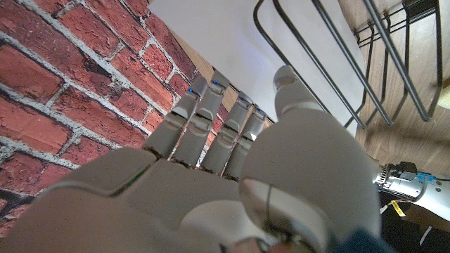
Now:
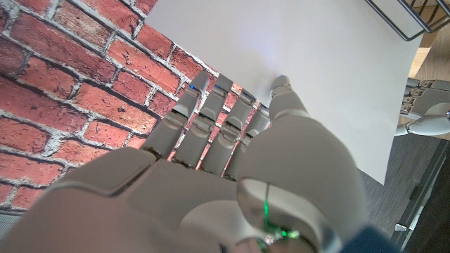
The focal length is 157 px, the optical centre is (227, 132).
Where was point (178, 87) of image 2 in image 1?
[68, 143]
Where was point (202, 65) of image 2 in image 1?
[115, 112]
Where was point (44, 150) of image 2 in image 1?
out of view
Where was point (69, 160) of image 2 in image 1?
out of view
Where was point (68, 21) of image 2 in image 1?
out of view
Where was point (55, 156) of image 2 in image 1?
out of view
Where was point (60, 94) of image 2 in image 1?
out of view
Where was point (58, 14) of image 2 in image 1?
out of view
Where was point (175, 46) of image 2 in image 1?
[67, 84]
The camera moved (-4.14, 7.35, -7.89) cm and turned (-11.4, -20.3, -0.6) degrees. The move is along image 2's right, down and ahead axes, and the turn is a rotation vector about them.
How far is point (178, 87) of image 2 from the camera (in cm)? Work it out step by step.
In image 1: (68, 143)
Lens distortion: small
Corrected for the turn = (68, 143) rotated by (11.4, 20.3, 0.6) degrees = (153, 111)
Shift in x = 153 - 178 = -25 px
Pixels from centre = 153 - 227 = -74 px
Depth = (focal length * move right - pixels from centre * move ahead) / shift = (157 * (-4.14) - (-74) * (-7.89)) / (-25) = (-649.98 - 583.86) / (-25) = -1233.84 / (-25) = 49.4 cm
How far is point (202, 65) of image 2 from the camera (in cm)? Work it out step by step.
In image 1: (115, 112)
Lens distortion: small, but non-square pixels can throw off triangulation
Depth by eye ~ 51.6 cm
